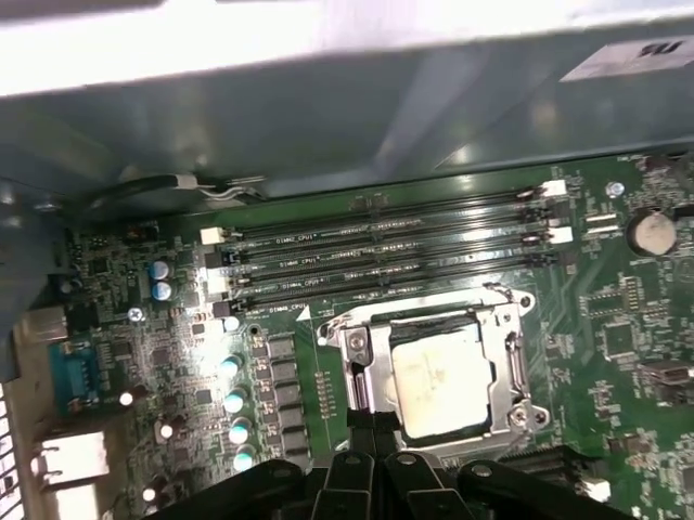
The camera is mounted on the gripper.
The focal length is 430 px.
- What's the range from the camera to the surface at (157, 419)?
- 19.3 centimetres.
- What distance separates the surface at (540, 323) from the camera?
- 20.6 centimetres.
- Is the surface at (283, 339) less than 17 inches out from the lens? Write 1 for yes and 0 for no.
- 1
